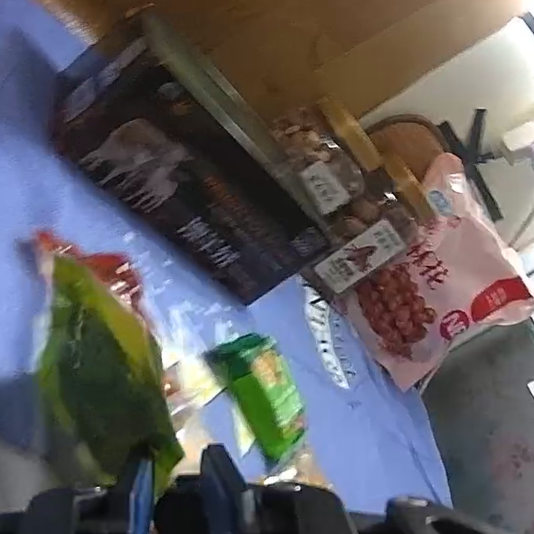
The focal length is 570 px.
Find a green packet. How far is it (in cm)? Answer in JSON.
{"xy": [249, 366], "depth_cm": 34.6}
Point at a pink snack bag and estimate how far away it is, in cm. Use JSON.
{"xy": [458, 279], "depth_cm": 65.4}
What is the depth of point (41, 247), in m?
0.26
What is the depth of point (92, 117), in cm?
31.6
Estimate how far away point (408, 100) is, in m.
0.60
